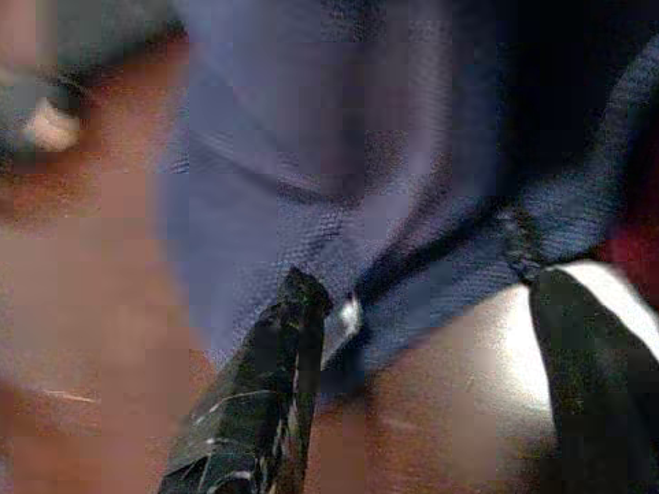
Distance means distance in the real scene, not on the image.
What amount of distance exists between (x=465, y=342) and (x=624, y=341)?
0.045 metres

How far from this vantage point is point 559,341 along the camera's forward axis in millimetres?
81

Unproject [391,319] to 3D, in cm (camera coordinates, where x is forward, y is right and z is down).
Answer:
(12.2, 1.4, 1.6)

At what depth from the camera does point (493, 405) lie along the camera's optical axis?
0.114 meters

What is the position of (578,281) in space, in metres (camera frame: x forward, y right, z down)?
(0.093, 0.043, 0.006)

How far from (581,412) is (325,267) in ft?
0.179

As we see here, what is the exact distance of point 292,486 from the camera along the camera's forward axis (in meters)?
0.062

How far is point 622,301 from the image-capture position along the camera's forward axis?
0.313 ft

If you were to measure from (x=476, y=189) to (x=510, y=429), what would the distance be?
0.053 meters

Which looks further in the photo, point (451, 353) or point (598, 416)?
point (451, 353)

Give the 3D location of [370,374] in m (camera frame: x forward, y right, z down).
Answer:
(0.126, 0.009, 0.029)

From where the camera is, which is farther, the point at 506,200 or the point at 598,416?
the point at 506,200

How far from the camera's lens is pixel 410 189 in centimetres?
9.9

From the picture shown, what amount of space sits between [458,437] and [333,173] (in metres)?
0.062

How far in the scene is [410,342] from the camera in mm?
113

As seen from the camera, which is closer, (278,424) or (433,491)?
(278,424)

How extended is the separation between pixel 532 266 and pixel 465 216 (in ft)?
0.050

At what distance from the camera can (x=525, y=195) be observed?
0.102 m

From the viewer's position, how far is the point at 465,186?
98 mm

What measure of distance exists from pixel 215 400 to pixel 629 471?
0.053 meters

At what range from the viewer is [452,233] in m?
0.104
